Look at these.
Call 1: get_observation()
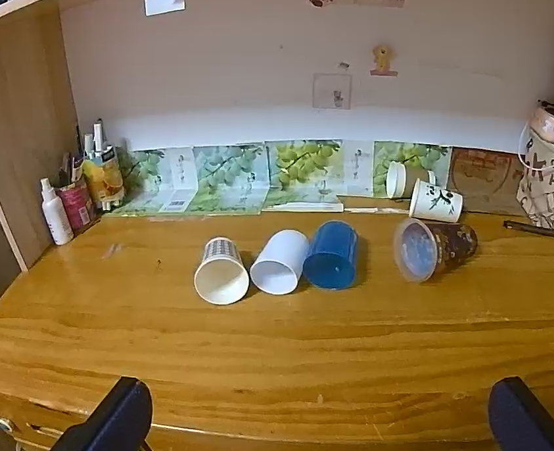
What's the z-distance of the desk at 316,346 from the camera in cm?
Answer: Looks like 46.2 centimetres.
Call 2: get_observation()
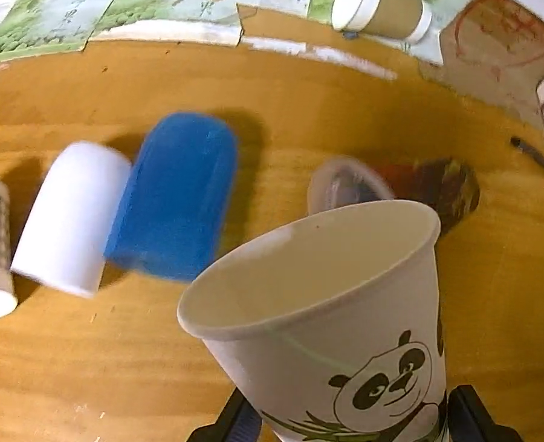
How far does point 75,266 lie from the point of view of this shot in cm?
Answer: Approximately 19.5 centimetres.
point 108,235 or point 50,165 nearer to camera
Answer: Point 108,235.
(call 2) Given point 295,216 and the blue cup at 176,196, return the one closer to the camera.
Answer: Closer: the blue cup at 176,196
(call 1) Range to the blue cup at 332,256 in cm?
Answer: Estimated at 52.8 centimetres.
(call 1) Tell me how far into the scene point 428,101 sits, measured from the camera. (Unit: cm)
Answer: Close to 68.6 centimetres.
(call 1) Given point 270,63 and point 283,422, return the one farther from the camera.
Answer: I think point 270,63.
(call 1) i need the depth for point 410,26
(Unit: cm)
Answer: Estimated at 62.1 centimetres.
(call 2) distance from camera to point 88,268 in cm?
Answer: 20.2 centimetres.
